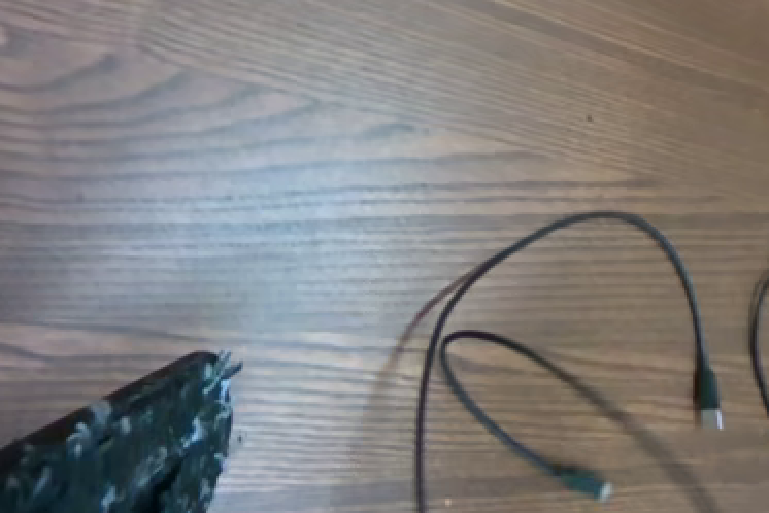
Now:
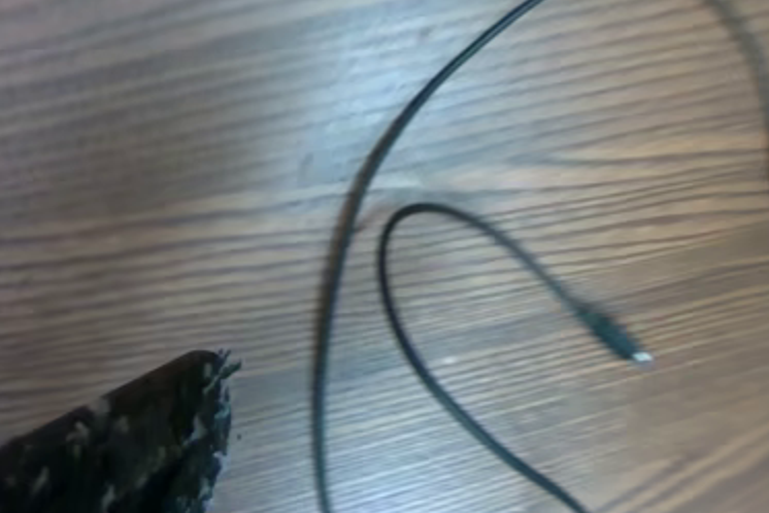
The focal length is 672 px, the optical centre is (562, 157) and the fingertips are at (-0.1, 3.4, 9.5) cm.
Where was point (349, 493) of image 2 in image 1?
out of view
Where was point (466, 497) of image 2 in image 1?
out of view
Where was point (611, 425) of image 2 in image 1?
out of view
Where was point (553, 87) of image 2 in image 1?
[558, 298]
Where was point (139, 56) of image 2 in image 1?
[301, 220]
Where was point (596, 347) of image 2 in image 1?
[552, 510]
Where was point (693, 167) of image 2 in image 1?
[641, 378]
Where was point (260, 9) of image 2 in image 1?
[386, 203]
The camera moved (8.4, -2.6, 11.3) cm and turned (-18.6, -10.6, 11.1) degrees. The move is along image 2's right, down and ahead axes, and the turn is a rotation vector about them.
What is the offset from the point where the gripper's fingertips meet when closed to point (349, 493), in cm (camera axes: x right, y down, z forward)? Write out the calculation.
Same point in image 1: out of view, so can't triangulate
Depth by eye ~ 28.1 cm
Right of the camera ~ -9.0 cm
Down from the camera ~ 14.2 cm
Offset = (right, down, depth) - fingertips = (-9.0, 14.2, 28.1) - (-0.1, 3.4, 9.5) = (-8.9, 10.8, 18.6) cm
Between the fingers? no
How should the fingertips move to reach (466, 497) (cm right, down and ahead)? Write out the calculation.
Same point in image 1: out of view, so can't triangulate
Depth by eye ~ 30.1 cm
Right of the camera ~ -4.3 cm
Down from the camera ~ 15.4 cm
Offset = (right, down, depth) - fingertips = (-4.3, 15.4, 30.1) - (-0.1, 3.4, 9.5) = (-4.2, 12.0, 20.6) cm
Between the fingers? no
